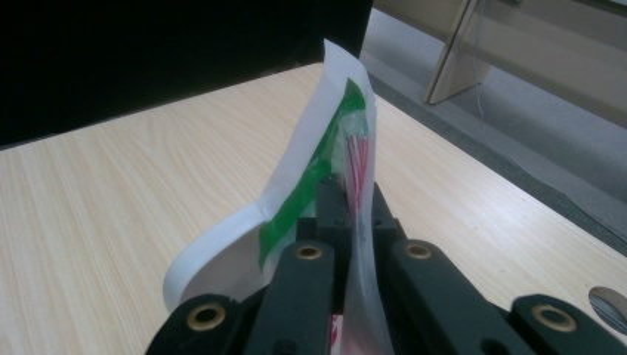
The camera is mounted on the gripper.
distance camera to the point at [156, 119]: 17.6 inches
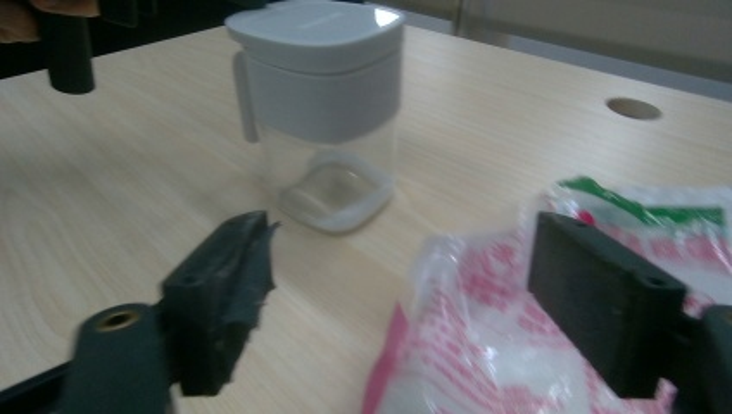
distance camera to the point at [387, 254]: 8.9 inches
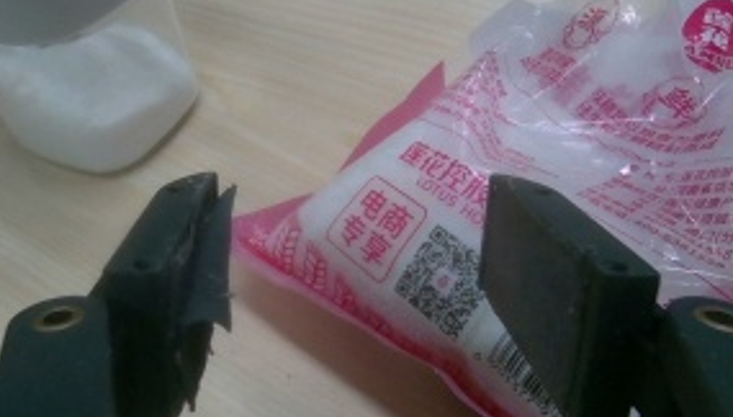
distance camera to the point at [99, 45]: 7.3 inches
